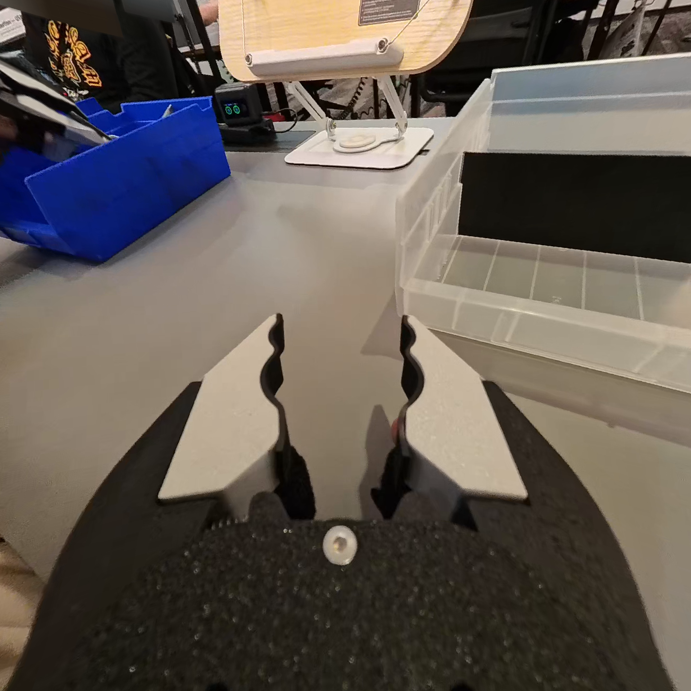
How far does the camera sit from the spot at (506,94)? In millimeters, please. ~301 millimeters
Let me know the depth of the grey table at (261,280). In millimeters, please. ~298 millimeters
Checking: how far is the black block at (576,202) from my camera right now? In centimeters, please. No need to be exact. ~23 centimeters
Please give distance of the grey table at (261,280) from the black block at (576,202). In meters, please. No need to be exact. ~0.28 meters
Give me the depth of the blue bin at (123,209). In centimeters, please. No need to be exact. ~37 centimeters
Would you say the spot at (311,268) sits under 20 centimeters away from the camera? no
